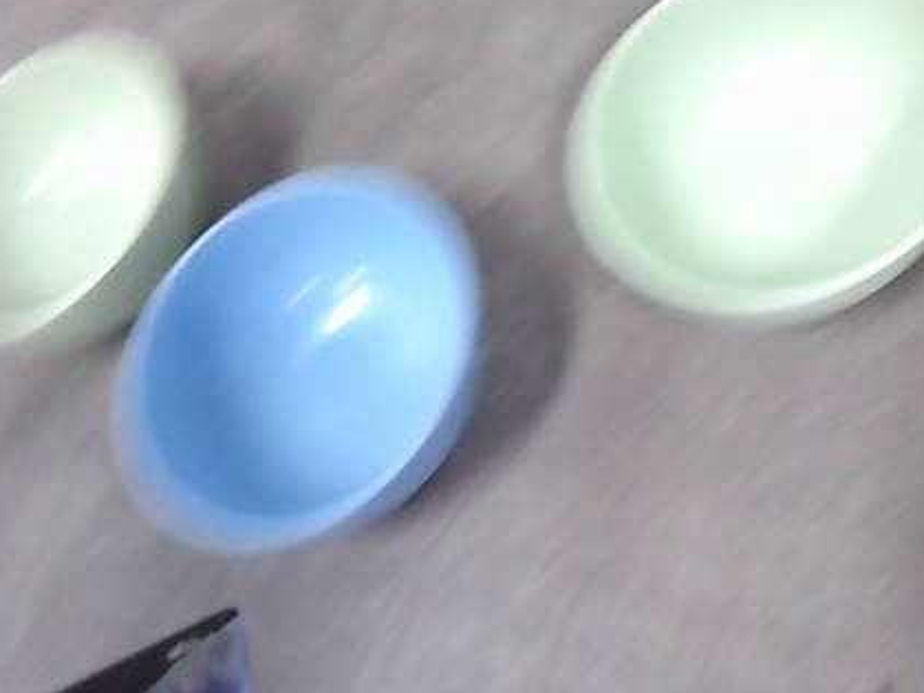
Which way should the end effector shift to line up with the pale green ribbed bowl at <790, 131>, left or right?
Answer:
The side of the gripper that the pale green ribbed bowl at <790, 131> is on is the right.
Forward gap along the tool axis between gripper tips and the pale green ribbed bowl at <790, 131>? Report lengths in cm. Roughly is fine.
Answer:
The axial distance from the jaws to the pale green ribbed bowl at <790, 131> is 29 centimeters.
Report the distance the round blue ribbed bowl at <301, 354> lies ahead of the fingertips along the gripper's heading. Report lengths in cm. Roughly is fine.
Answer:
Depth-wise, along the approach, the round blue ribbed bowl at <301, 354> lies in front of the fingers by 29 centimeters.
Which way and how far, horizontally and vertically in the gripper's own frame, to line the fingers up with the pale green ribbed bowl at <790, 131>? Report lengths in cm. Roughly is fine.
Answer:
To line the gripper up with the pale green ribbed bowl at <790, 131> in its own frame, it should move 8 centimeters right and 5 centimeters up.
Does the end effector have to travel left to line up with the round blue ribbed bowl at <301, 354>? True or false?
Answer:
true
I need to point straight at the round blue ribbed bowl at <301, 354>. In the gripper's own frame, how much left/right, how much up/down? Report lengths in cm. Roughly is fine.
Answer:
To center the round blue ribbed bowl at <301, 354> on the tool axis, the gripper moves 12 centimeters left and 4 centimeters down.
